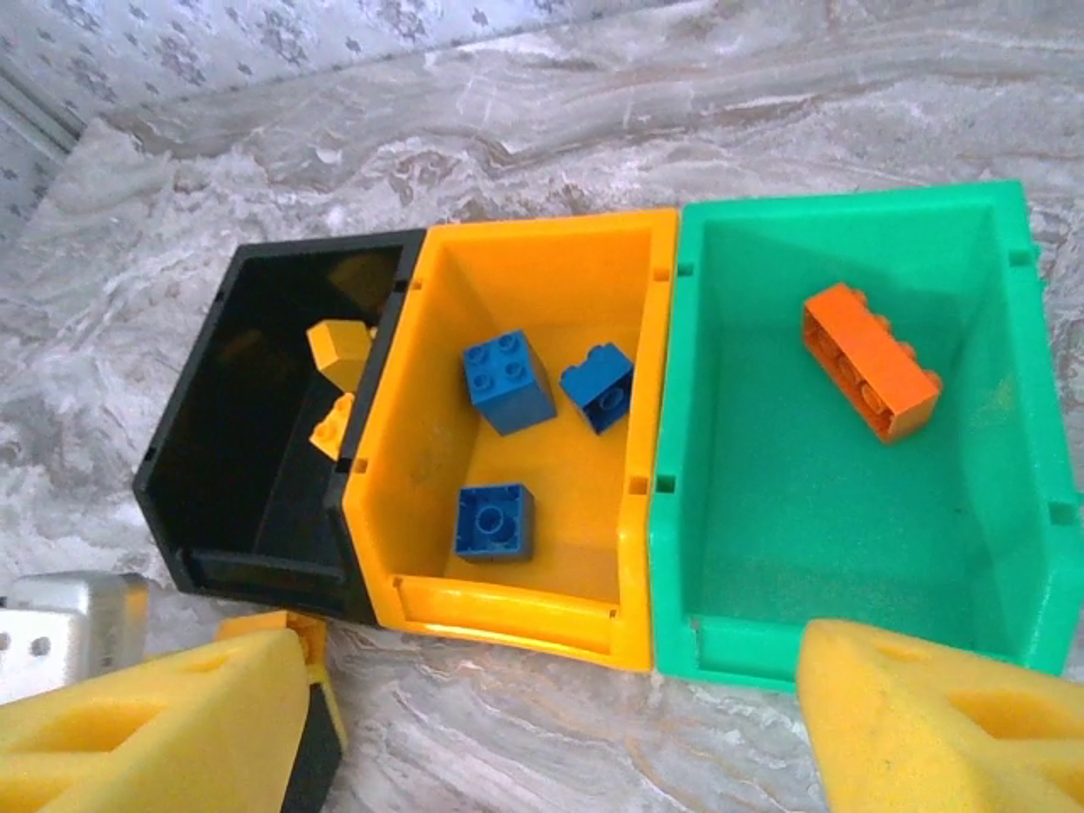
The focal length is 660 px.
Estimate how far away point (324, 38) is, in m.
0.540
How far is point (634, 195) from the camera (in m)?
0.391
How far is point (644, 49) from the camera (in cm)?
44.4
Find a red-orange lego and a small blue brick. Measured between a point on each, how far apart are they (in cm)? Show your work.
Red-orange lego: at (893, 393), depth: about 25.7 cm
Small blue brick: at (505, 376), depth: about 30.6 cm
Difference in the image plane: about 15.5 cm
Depth difference = 30.6 - 25.7 = 4.9 cm
Total distance = sqrt(difference in the image plane^2 + depth difference^2) = sqrt(15.5^2 + 4.9^2) = 16.3 cm
